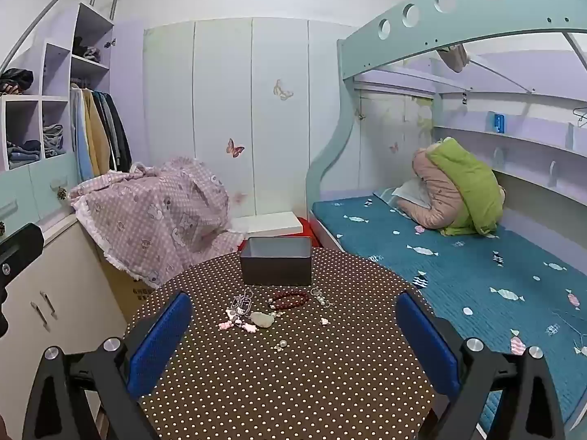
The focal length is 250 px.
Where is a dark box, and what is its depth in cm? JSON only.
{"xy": [269, 260], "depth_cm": 48.9}
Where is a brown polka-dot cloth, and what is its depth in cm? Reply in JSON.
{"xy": [242, 411], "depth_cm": 24.5}
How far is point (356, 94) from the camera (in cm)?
165.2
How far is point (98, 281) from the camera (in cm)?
92.5
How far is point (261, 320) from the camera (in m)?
0.404
